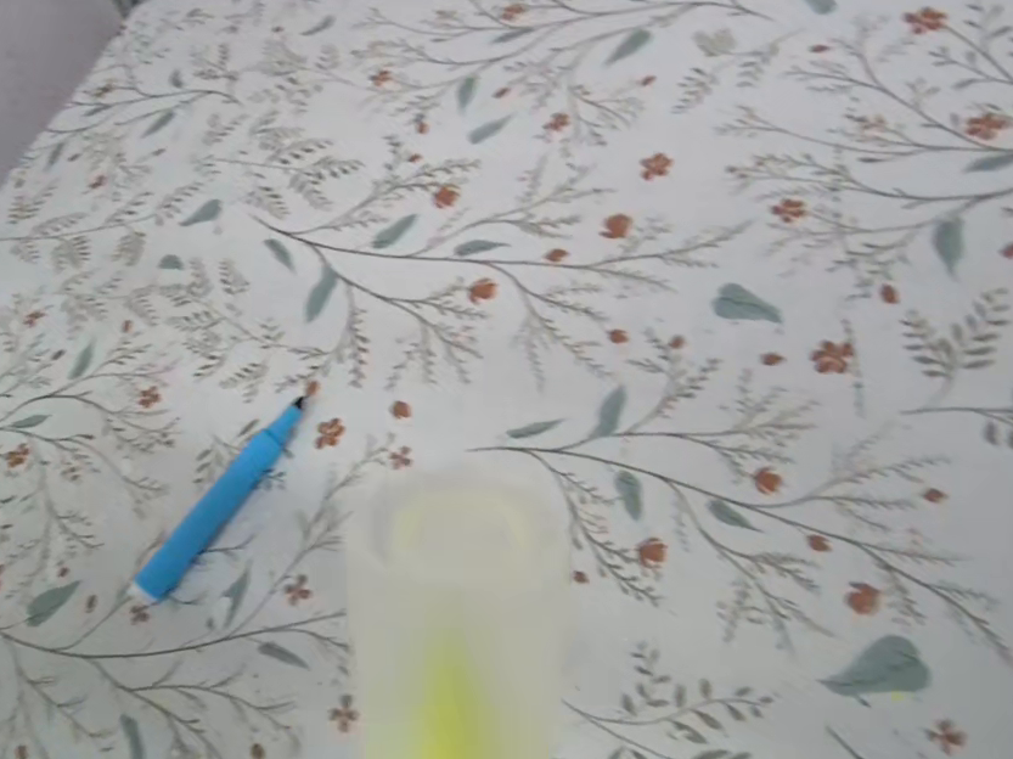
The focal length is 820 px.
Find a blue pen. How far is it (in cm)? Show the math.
Position in the image: (264, 448)
Opposite edges: (143, 596), (302, 401)
Apparent size = √((302 - 143)² + (596 - 401)²) = 252 px
True size ≈ 11.8 cm
Distance from the camera = focal length · true size / apparent size = 820 · 11.8 / 252 = 38.4 cm
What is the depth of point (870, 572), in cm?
30.0
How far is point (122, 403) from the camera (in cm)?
47.6
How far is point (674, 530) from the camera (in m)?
0.332
